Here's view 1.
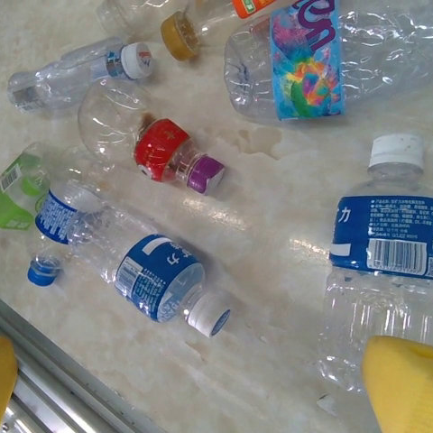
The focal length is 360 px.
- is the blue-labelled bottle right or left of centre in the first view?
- Right.
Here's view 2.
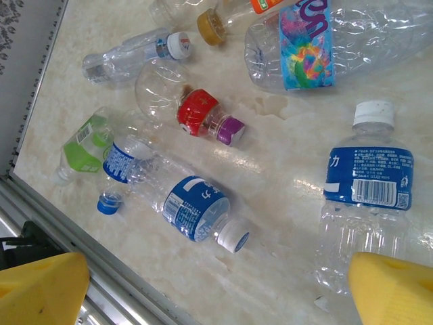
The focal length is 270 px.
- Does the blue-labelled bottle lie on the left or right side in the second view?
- Right.
